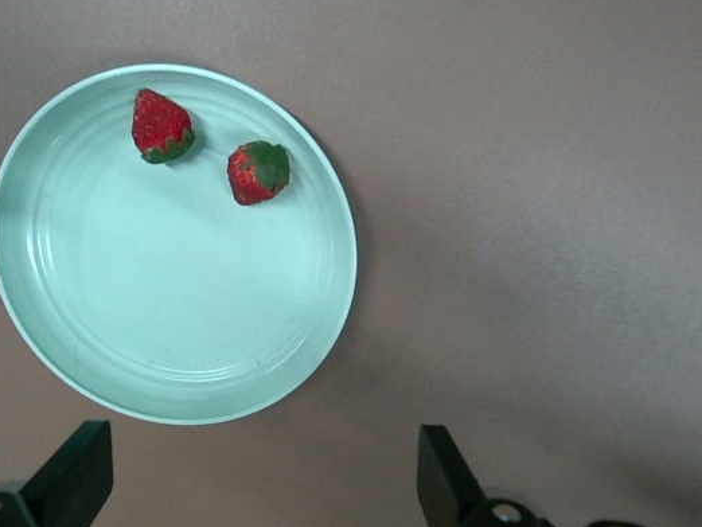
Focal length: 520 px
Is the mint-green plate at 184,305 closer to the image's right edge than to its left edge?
No.
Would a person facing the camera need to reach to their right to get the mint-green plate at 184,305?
Yes.
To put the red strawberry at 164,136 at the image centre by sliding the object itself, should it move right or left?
Right.
